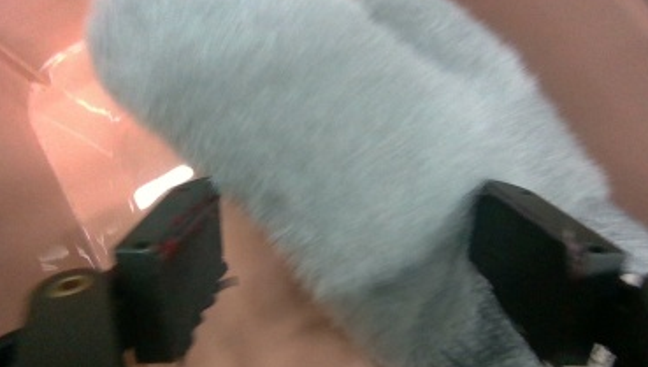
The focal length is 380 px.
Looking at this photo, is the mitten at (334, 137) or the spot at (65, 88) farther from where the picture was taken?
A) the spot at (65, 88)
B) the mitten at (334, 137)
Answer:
A) the spot at (65, 88)
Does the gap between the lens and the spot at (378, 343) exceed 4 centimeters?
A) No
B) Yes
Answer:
B) Yes
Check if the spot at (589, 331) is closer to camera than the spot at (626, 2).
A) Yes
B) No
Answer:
A) Yes
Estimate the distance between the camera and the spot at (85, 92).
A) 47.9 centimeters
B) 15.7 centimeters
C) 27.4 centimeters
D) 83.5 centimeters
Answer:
B) 15.7 centimeters
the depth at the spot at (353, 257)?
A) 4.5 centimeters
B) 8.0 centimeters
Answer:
B) 8.0 centimeters
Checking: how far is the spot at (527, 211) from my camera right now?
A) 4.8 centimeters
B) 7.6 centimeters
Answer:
B) 7.6 centimeters
